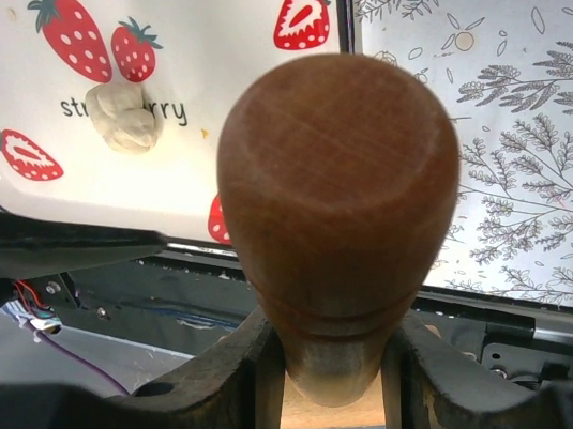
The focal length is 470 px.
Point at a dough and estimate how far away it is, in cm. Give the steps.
Position in the image: (122, 120)
Endpoints: (107, 83), (136, 153)
Span in pixels = √((136 - 107)² + (153 - 83)²) = 76 px
Actual span ≈ 4.6 cm
Depth = focal length · actual span / span in pixels = 470 · 4.6 / 76 = 28.4 cm
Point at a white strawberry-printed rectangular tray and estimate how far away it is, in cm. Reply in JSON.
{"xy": [9, 45], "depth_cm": 32.3}
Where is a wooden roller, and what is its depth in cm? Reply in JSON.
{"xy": [340, 143], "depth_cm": 5.4}
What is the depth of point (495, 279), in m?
0.315
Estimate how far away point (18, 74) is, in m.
0.335
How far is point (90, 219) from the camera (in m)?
0.408
